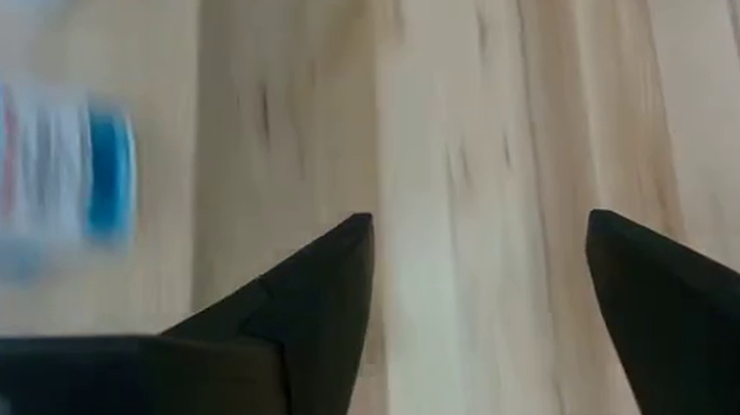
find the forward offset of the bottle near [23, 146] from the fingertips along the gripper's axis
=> 4.9 cm.
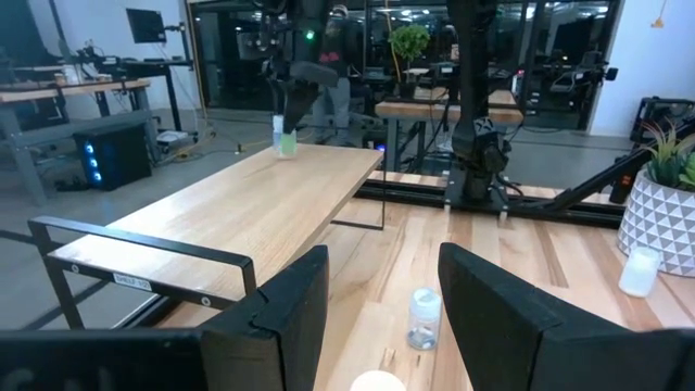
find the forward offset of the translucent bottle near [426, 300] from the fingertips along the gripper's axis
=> 21.6 cm.
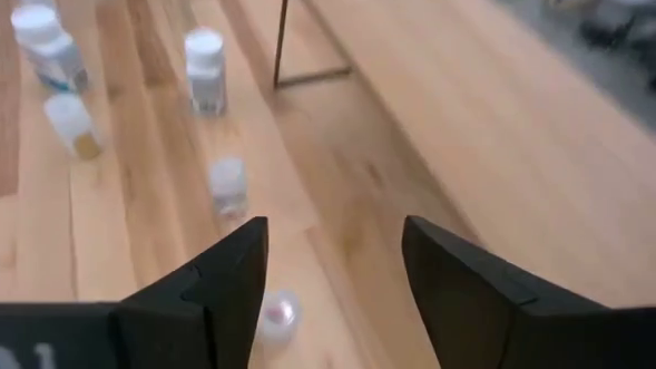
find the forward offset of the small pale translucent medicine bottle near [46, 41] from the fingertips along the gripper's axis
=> 28.6 cm.
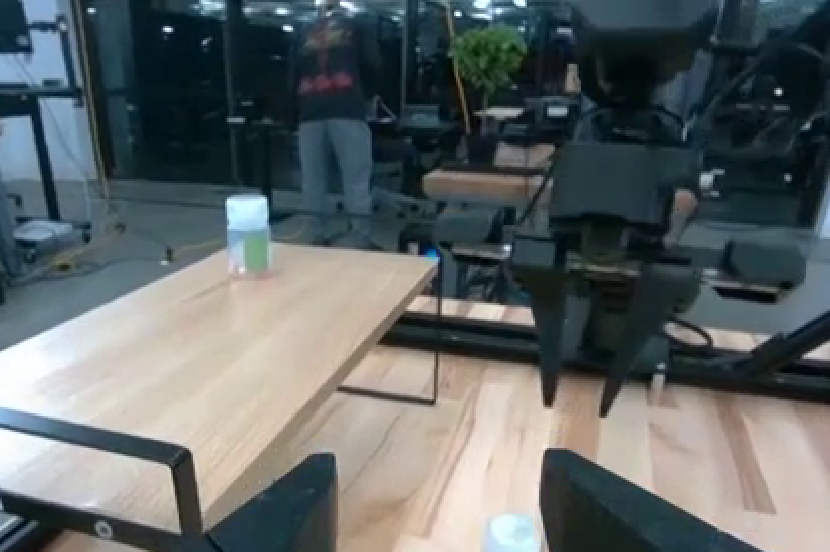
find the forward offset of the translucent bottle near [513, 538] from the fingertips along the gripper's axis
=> 21.6 cm.
